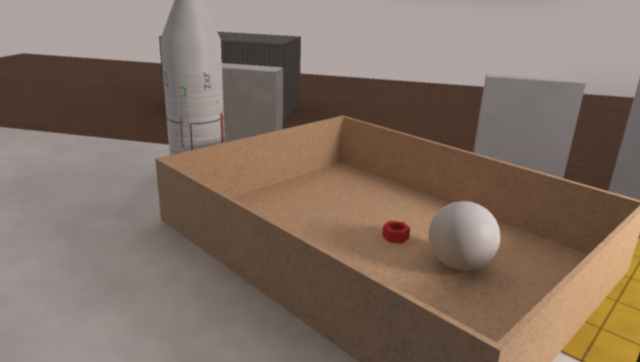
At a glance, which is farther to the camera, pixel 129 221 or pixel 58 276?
pixel 129 221

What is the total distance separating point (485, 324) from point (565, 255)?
16.7 centimetres

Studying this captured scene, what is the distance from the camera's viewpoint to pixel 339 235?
21.20 inches

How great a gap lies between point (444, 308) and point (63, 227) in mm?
411

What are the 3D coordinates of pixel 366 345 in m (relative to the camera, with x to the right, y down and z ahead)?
(0.033, 0.118, 0.355)

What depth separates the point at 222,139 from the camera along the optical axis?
678 mm

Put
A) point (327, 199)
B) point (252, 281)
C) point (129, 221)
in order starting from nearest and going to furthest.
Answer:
point (252, 281)
point (129, 221)
point (327, 199)

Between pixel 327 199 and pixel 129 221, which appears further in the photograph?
pixel 327 199

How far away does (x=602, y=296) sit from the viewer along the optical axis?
1.449 feet

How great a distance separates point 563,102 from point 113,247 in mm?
2309

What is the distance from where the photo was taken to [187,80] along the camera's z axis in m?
0.617

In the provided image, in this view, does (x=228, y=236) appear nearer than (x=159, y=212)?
Yes

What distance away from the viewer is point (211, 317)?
409 mm

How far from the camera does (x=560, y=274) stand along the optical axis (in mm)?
482

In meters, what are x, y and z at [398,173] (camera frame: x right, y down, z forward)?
(0.108, -0.010, 0.676)

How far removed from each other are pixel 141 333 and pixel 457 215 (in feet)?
0.955

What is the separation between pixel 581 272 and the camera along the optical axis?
0.358m

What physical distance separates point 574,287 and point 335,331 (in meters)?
0.177

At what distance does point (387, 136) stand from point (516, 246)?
9.01 inches

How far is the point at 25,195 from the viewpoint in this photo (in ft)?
2.009

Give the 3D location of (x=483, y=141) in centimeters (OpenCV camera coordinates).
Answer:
(81.9, -19.6, 246.3)

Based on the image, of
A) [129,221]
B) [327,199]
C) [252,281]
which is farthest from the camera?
[327,199]

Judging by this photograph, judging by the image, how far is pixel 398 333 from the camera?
1.079ft
